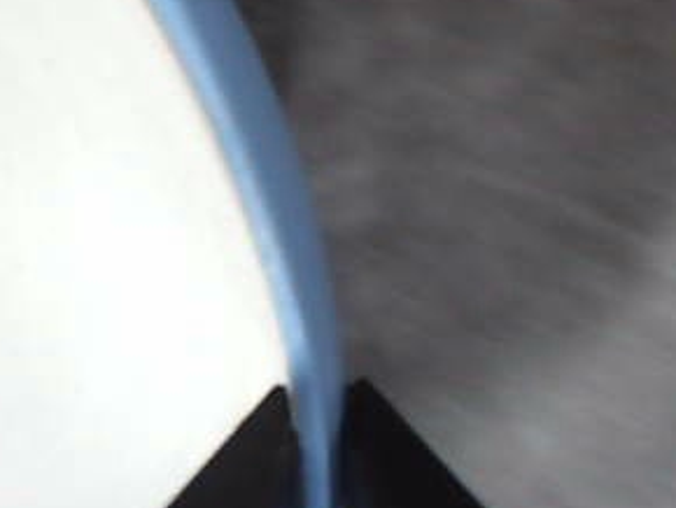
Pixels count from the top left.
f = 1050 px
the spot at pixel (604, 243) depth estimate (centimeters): 16.9
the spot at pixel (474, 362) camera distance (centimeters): 18.8
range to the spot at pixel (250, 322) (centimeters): 14.1
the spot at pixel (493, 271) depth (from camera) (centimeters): 18.0
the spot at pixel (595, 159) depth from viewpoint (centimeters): 16.4
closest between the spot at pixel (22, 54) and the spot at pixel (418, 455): spot at pixel (418, 455)
